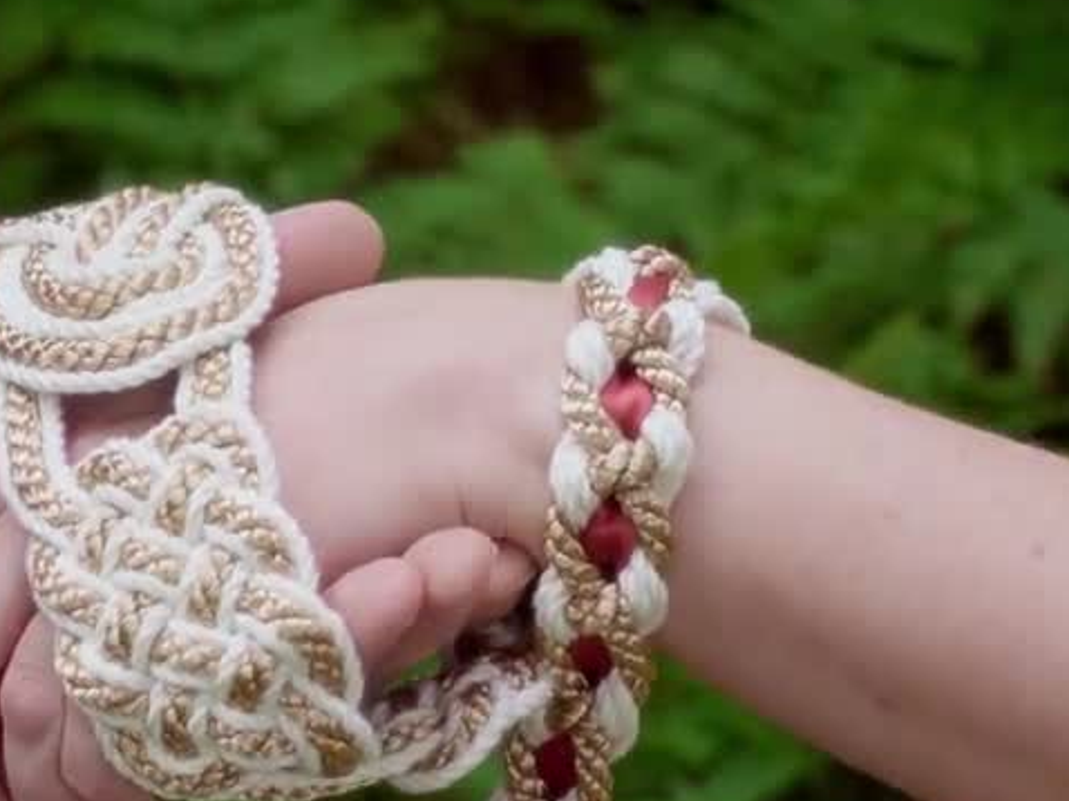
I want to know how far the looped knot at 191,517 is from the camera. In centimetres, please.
53.5 cm from the camera.
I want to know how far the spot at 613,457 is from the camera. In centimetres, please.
51.8 cm from the camera.
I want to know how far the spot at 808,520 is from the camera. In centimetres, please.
51.4 cm from the camera.
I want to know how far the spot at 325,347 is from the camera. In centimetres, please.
55.8 cm from the camera.
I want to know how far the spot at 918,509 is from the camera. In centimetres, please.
50.6 cm from the camera.
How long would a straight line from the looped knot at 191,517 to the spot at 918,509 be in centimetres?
Best guess: 12.3 cm.
